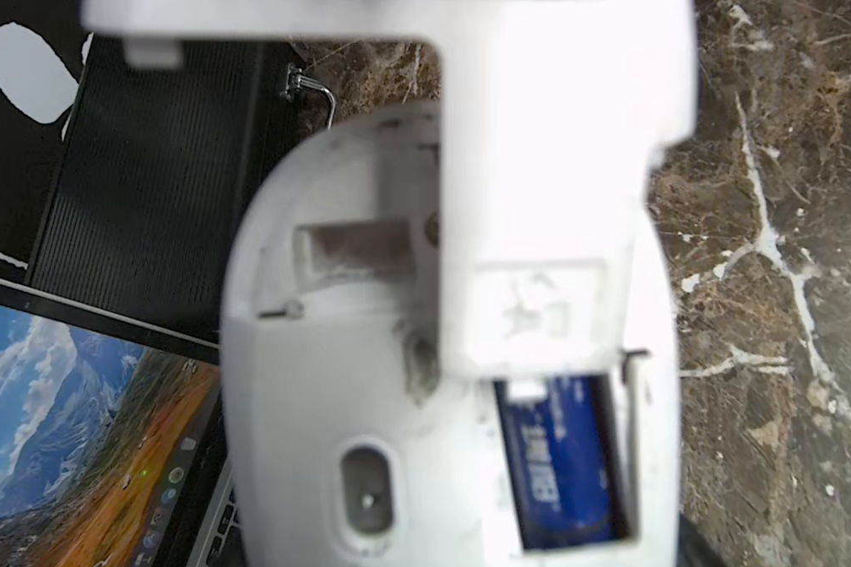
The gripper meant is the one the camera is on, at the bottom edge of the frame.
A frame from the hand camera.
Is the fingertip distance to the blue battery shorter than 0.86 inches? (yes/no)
No.
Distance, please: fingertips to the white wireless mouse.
It's 1.3 inches.
